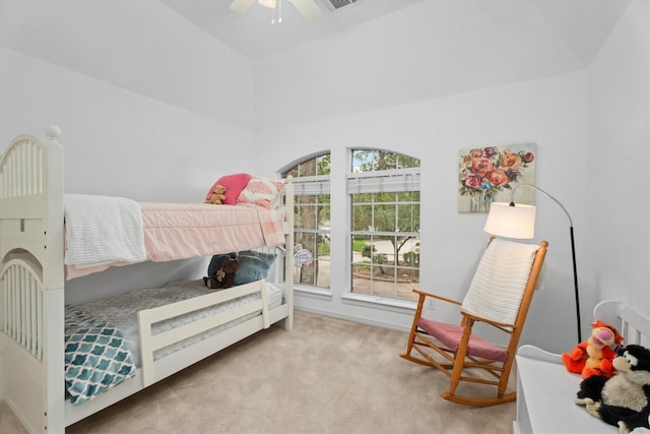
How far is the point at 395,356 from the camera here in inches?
98.2

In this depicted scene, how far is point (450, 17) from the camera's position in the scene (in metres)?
2.31

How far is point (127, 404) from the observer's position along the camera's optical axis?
1856 mm

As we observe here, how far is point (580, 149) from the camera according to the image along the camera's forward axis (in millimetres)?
2309

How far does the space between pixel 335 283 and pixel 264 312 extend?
3.27ft

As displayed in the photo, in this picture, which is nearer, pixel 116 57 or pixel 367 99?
pixel 116 57

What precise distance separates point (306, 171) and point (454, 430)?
9.79ft

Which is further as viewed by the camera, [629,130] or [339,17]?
[339,17]

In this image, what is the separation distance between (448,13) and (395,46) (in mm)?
465

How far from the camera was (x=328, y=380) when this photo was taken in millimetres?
2121

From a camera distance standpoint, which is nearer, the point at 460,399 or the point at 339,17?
the point at 460,399

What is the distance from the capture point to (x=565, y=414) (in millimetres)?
1210

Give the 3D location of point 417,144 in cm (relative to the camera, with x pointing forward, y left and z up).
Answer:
(294, -92, 71)

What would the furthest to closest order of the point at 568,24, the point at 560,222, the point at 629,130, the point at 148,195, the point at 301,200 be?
the point at 301,200 → the point at 148,195 → the point at 560,222 → the point at 568,24 → the point at 629,130

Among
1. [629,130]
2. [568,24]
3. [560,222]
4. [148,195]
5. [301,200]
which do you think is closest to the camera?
[629,130]

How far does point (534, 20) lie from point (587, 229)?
160 centimetres

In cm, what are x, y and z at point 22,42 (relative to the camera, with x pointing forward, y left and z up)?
(205, 209, 121)

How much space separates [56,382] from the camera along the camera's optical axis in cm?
144

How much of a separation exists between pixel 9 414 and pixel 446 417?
2544 mm

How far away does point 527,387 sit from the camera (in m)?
1.39

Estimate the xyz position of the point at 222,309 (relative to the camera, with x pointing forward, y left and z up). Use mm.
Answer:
(2377, 817, -739)

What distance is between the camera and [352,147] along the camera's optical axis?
336 cm

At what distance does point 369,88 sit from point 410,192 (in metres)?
1.15
